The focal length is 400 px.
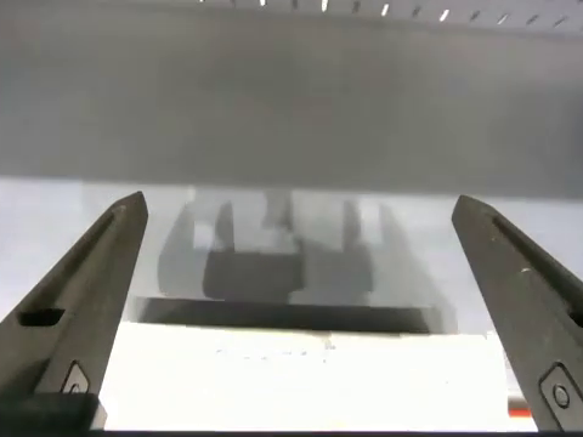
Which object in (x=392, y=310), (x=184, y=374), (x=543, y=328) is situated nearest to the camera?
(x=543, y=328)

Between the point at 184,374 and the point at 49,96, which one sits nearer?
the point at 184,374

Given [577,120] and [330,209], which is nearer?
[330,209]

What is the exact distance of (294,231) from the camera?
27.2 cm

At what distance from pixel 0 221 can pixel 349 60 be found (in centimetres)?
28.9

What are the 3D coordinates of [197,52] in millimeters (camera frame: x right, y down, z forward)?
(-77, -135, 320)

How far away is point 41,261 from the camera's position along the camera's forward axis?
0.816ft

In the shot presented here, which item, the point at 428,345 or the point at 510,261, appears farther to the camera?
the point at 428,345

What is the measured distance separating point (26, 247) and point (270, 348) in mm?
184

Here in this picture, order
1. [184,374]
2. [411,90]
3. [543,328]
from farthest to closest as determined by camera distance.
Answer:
[411,90], [184,374], [543,328]

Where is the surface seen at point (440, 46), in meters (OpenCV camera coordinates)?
(0.129, -0.149, 0.349)

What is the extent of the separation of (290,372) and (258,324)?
7.0cm

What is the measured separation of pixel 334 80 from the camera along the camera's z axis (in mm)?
324

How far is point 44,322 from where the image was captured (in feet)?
0.263

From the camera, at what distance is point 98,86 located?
0.301 metres

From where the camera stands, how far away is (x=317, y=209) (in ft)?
0.918

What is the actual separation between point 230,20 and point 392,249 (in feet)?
0.770

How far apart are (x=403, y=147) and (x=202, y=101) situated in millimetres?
159

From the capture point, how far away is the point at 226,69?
0.318 meters

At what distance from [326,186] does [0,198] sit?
22.7 centimetres

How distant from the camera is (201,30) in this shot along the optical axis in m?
0.329

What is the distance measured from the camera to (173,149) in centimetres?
28.6

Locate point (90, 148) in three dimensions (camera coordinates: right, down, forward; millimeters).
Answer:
(-147, -51, 281)
